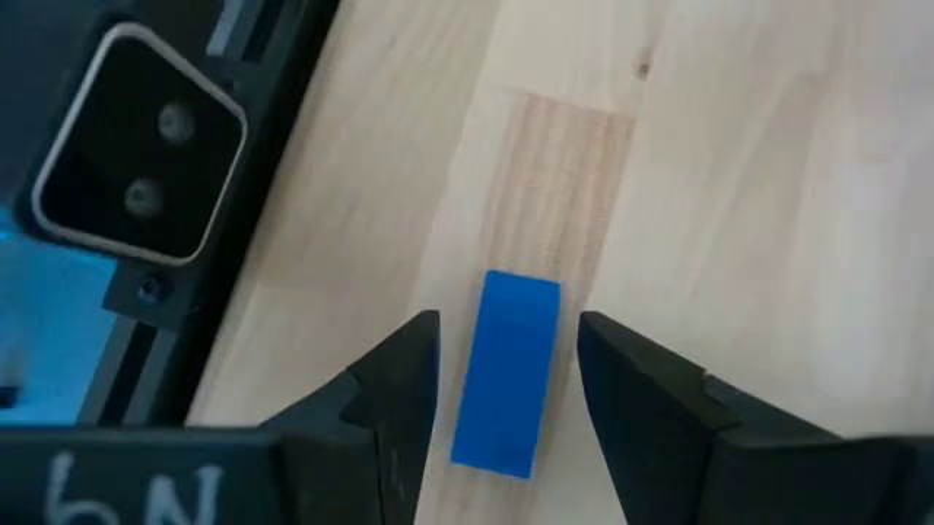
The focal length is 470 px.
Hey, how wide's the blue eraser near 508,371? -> 20 millimetres.
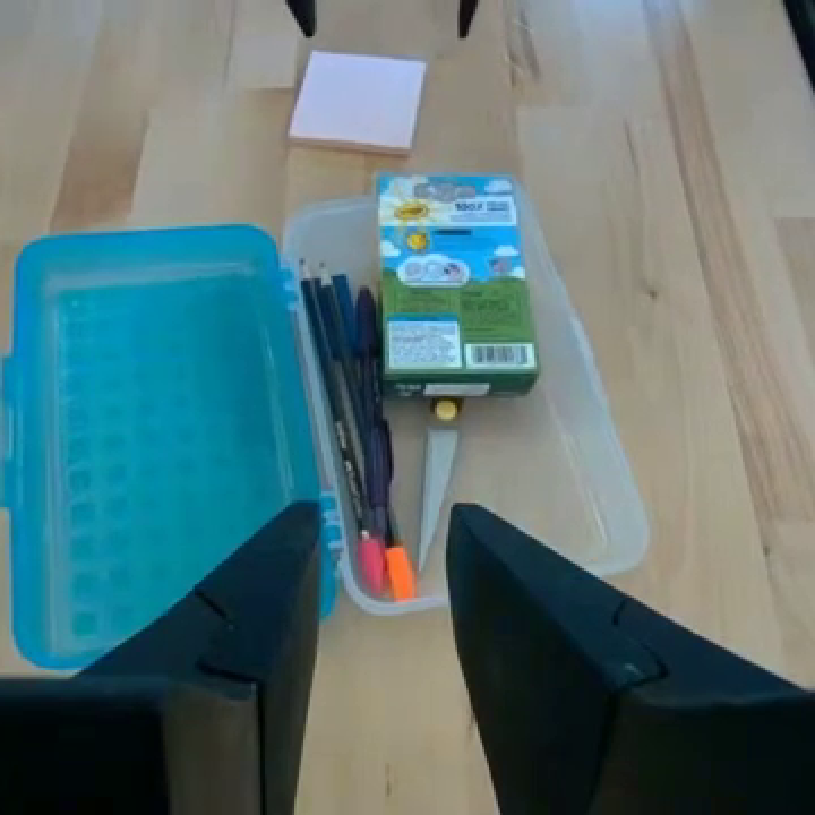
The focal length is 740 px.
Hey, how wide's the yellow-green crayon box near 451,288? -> 72 millimetres.
